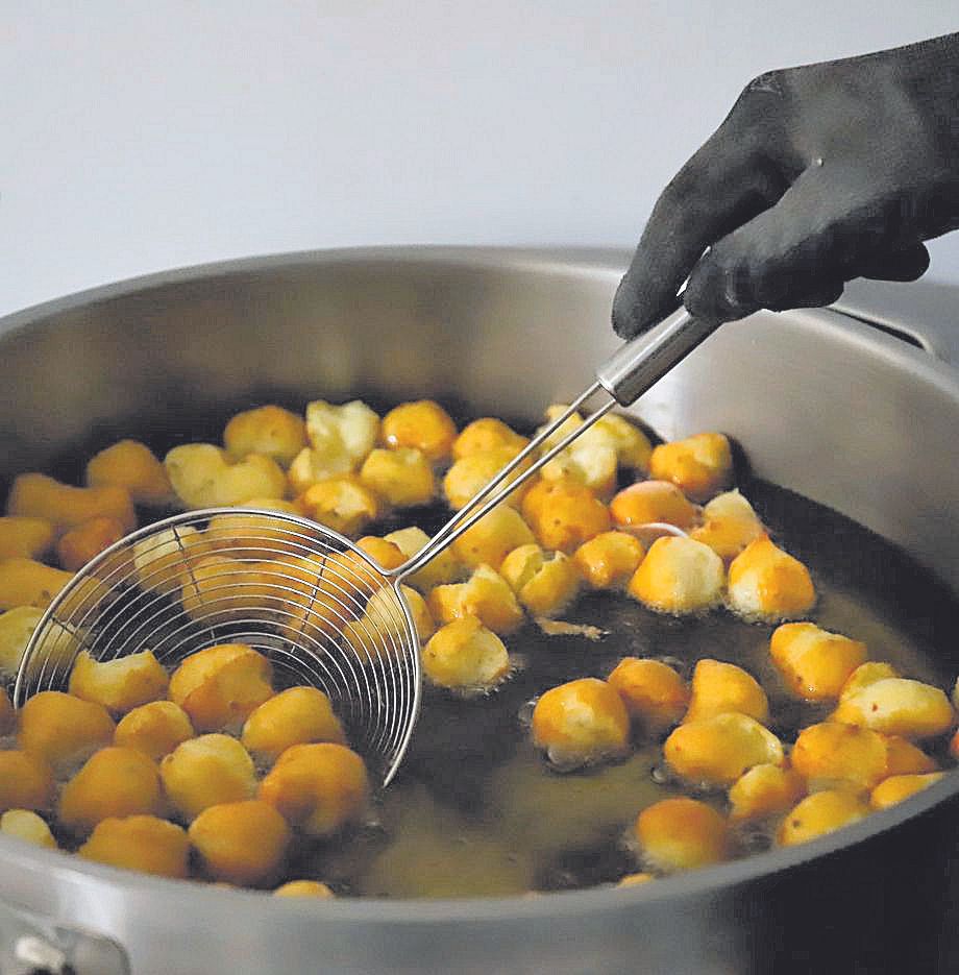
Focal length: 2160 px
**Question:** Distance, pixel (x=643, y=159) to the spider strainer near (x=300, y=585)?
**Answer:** around 22.8 centimetres

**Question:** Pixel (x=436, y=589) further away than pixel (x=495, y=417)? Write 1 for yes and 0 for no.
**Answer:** 0

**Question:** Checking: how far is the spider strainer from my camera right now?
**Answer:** around 78.5 centimetres

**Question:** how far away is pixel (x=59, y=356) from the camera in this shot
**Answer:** around 84.4 centimetres

